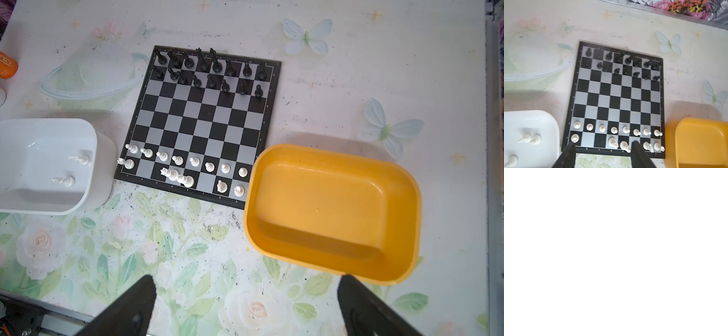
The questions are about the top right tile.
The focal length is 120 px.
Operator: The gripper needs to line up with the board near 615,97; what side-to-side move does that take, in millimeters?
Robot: 36mm right
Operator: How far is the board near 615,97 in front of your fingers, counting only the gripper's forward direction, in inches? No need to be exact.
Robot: 9in
